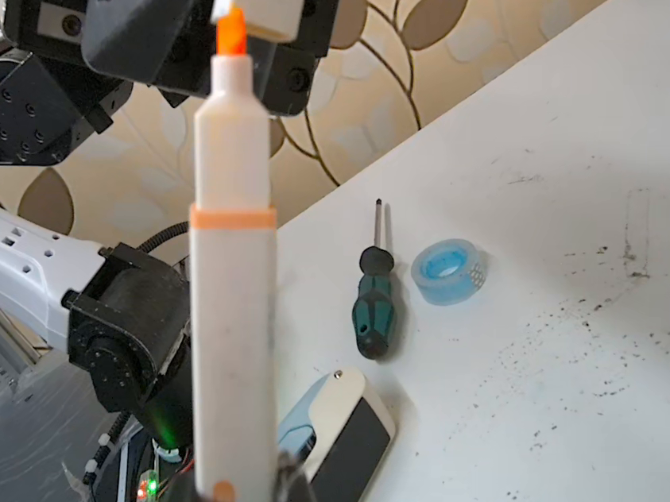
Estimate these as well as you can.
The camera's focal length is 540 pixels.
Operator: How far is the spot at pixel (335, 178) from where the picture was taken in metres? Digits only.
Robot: 0.741
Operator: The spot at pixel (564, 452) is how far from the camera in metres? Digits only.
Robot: 0.311
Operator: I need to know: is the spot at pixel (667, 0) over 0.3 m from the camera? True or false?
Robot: true
